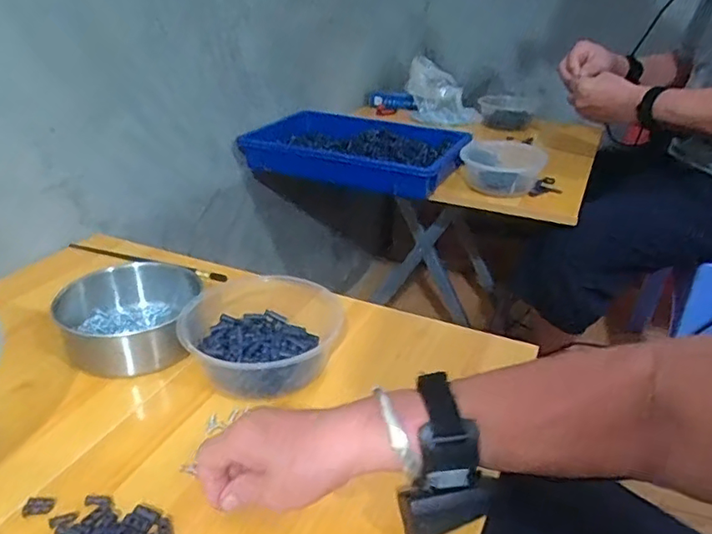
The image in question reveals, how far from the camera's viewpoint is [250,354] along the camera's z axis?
0.502m

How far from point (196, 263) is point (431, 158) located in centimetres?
41.7

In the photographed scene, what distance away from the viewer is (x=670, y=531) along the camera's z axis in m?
0.431

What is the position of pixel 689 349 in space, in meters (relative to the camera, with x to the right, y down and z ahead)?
(0.196, 0.048, 0.330)

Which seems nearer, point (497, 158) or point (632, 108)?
point (632, 108)

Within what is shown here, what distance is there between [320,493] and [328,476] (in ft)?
0.037

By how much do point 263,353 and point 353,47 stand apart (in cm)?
82.8

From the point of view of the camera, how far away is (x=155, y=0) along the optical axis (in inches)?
28.97

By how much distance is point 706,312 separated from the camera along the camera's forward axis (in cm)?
86.5

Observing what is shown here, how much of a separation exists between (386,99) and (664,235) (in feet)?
2.138

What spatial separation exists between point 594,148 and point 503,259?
15.62 inches

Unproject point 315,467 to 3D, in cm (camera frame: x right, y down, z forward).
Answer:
(-2.4, 12.1, 34.7)

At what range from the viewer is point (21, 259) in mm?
658

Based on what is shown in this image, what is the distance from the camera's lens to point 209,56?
837 millimetres

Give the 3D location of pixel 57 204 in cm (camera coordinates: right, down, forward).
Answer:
(-35.6, -7.4, 69.8)

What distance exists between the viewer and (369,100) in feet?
4.081

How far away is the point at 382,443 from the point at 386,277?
3.610ft

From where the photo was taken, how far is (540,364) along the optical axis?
36.0cm

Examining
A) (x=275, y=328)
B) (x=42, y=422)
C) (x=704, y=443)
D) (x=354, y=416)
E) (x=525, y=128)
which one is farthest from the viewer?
(x=525, y=128)

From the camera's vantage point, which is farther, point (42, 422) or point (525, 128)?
point (525, 128)

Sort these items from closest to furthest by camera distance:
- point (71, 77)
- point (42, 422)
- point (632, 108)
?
point (42, 422) < point (71, 77) < point (632, 108)

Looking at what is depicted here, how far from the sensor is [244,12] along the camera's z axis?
86.3 cm

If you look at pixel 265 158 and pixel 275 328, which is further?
pixel 265 158
